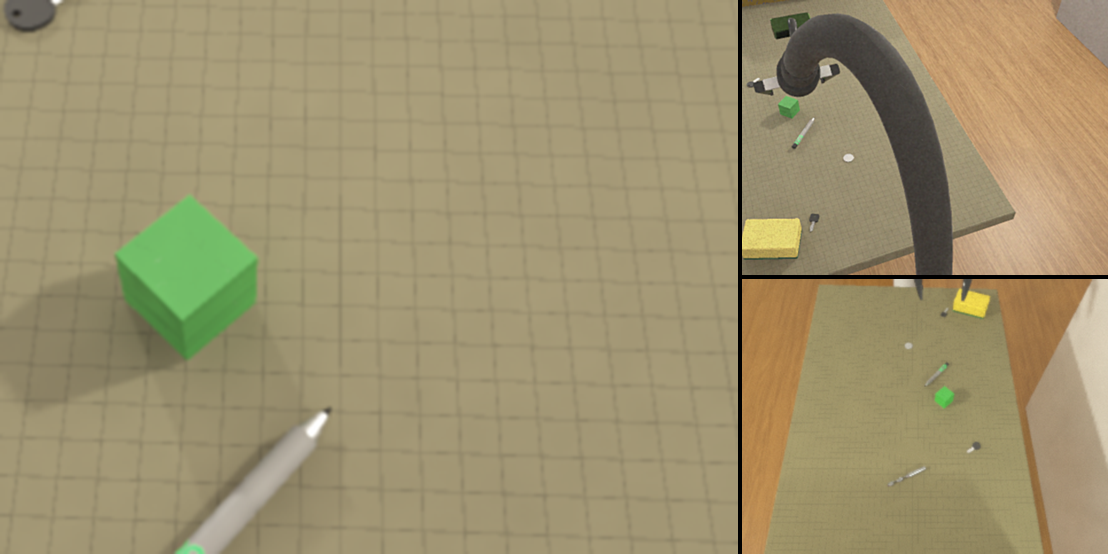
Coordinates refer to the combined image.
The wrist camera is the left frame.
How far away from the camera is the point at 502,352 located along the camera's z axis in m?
0.39

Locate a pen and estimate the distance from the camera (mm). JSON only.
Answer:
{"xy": [215, 532], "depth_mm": 335}

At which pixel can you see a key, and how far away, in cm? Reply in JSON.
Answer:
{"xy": [41, 3], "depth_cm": 43.9}

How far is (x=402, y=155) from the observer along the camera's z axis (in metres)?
0.43

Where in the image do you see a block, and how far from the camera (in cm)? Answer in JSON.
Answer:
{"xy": [188, 275], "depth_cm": 35.1}

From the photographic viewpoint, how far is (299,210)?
409mm

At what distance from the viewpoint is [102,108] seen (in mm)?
421

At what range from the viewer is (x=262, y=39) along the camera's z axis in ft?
1.46

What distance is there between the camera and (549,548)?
0.36m
